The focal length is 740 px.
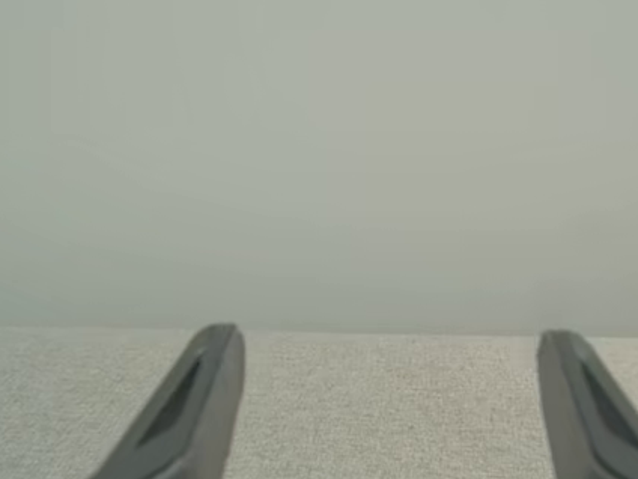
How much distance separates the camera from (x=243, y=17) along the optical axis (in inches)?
25.46

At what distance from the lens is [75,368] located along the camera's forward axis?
1.536ft

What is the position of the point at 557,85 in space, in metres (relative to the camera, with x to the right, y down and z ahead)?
(0.202, -0.130, 0.620)

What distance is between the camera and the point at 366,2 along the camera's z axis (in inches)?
24.51

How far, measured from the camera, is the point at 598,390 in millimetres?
91

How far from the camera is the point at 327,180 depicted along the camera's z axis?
694 millimetres

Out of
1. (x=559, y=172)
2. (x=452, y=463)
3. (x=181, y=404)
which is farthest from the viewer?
(x=559, y=172)

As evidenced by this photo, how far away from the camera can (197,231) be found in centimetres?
74.2

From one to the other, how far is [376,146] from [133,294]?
309mm

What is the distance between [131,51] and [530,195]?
0.38 m

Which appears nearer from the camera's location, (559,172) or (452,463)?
(452,463)

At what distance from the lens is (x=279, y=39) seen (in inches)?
25.55

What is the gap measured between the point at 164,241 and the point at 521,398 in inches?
17.69

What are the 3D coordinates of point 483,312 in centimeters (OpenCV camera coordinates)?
(16.4, 7.3, 72.0)

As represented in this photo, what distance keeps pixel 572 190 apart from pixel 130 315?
471 mm

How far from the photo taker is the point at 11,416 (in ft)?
1.35

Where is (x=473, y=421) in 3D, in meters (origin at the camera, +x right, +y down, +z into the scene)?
(0.083, 0.098, 0.385)

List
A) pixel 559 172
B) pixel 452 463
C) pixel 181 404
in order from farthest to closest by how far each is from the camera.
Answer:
1. pixel 559 172
2. pixel 452 463
3. pixel 181 404

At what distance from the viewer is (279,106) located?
0.67 m

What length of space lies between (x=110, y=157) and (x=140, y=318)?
17.9 cm

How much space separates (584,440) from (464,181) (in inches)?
23.60
